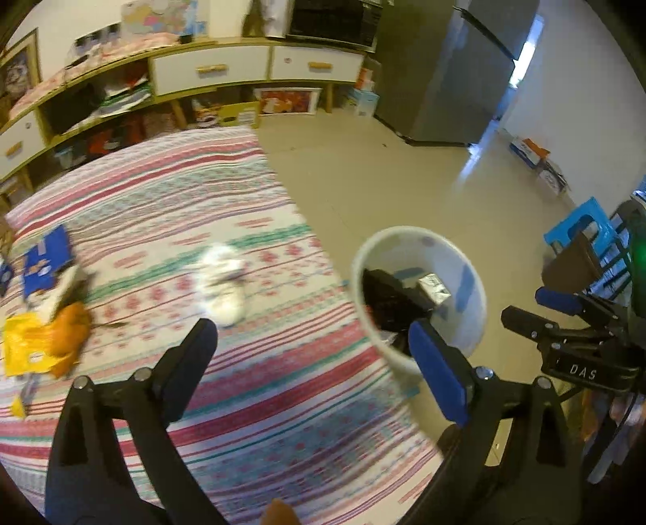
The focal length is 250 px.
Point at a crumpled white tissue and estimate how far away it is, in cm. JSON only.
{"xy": [222, 286], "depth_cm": 18.0}
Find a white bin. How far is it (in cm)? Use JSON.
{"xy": [420, 232], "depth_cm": 30.7}
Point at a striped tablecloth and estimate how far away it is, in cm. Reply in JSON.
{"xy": [201, 194], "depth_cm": 26.3}
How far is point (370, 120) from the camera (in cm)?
122.7
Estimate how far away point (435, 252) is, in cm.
32.0
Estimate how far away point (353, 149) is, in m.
0.98
